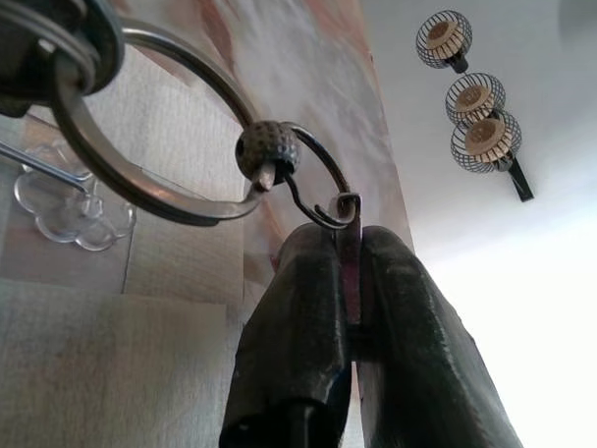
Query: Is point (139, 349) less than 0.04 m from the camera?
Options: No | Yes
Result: No
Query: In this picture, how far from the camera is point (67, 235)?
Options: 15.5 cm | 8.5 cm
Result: 8.5 cm
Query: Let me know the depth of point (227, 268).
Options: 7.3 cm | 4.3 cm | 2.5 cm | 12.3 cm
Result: 12.3 cm
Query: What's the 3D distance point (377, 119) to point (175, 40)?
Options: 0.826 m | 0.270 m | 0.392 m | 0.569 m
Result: 0.270 m
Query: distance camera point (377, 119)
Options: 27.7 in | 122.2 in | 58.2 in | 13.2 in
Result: 13.2 in
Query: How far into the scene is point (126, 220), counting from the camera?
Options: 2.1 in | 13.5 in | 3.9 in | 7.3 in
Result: 3.9 in
